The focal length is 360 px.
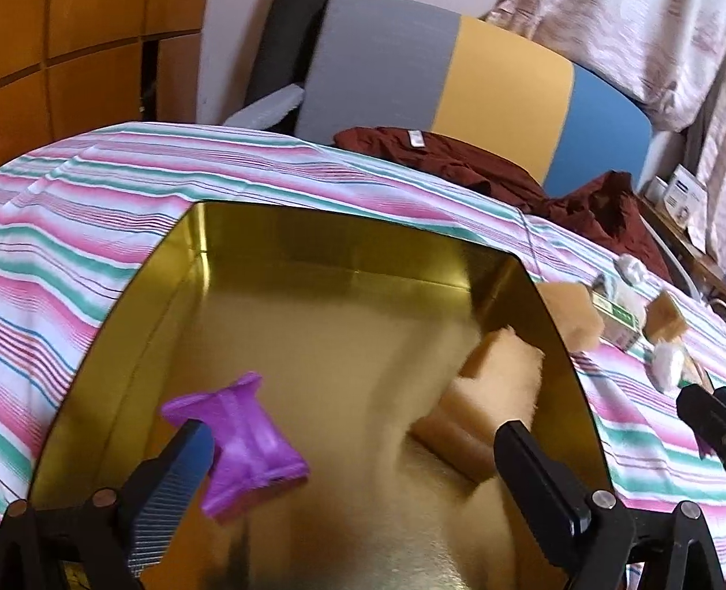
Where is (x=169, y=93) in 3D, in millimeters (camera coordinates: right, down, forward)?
(-634, -688, 915)

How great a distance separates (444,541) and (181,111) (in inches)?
55.26

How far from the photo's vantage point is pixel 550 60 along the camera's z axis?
78.1cm

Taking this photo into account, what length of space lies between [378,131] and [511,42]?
0.51 metres

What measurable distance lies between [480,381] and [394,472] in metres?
0.07

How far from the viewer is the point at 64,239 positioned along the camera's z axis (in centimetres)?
25.3

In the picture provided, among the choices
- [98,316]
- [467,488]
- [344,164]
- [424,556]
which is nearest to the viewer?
[424,556]

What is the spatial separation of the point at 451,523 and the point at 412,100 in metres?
0.99

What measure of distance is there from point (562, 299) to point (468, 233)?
12.6cm

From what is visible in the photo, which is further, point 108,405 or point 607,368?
point 607,368

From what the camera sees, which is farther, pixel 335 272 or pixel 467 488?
pixel 335 272

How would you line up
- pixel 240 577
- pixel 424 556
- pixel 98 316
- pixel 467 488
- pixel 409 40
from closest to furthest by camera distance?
pixel 240 577
pixel 424 556
pixel 467 488
pixel 98 316
pixel 409 40

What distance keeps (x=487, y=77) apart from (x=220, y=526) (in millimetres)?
1093

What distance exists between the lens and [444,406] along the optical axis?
0.18 metres

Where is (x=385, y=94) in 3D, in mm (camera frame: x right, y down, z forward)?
(65, -563, 878)

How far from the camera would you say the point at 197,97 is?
1.14 metres

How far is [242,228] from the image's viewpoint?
0.894 ft

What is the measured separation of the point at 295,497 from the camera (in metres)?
0.16

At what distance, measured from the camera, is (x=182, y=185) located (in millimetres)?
358

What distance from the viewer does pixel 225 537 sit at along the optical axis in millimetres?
132

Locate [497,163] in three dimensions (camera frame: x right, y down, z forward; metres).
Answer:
(0.382, -0.376, 0.906)

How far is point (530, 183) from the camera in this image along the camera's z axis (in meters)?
0.91

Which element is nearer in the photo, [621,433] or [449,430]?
[449,430]
